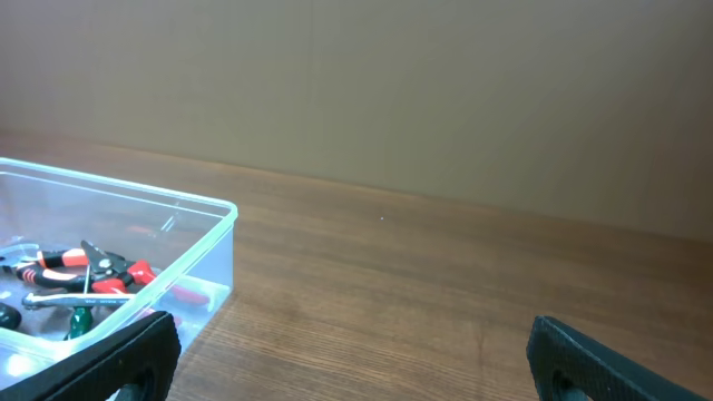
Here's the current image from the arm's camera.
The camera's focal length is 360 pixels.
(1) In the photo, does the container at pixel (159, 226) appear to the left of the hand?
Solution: Yes.
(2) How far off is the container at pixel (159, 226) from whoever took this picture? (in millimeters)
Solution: 372 millimetres.
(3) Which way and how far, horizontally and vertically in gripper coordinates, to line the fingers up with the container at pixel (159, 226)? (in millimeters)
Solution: 202 millimetres left; 109 millimetres down.
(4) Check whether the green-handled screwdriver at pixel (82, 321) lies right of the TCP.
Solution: No.
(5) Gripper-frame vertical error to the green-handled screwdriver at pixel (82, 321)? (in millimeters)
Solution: 149 millimetres down.
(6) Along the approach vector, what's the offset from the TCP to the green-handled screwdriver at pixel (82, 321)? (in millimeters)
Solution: 159 millimetres.
